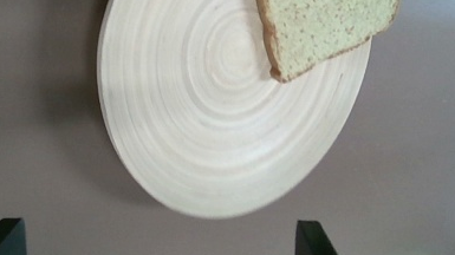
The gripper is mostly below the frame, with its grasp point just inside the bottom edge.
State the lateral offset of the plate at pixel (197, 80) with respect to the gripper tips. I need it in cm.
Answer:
right 2 centimeters
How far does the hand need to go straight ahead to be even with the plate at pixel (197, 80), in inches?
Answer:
approx. 10 inches
